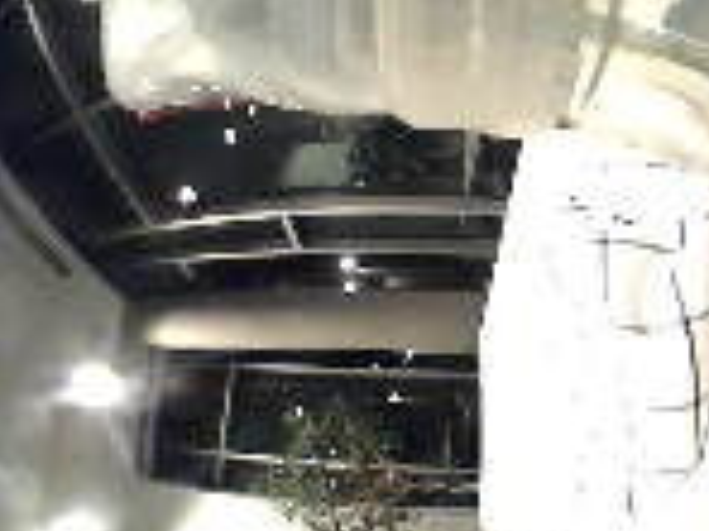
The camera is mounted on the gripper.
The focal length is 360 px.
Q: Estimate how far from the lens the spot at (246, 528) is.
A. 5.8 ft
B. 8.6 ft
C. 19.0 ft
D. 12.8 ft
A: B
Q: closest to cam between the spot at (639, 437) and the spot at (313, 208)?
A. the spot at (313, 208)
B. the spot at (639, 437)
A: B
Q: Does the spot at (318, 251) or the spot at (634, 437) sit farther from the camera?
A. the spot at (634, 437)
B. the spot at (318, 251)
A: B
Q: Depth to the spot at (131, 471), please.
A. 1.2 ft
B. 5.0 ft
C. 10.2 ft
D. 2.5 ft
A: C
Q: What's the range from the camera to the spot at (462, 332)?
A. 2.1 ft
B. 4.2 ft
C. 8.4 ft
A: C
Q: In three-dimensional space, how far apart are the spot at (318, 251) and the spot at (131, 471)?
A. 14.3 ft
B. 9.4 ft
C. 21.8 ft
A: B
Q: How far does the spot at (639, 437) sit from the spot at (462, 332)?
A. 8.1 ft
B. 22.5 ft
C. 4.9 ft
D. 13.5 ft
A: A
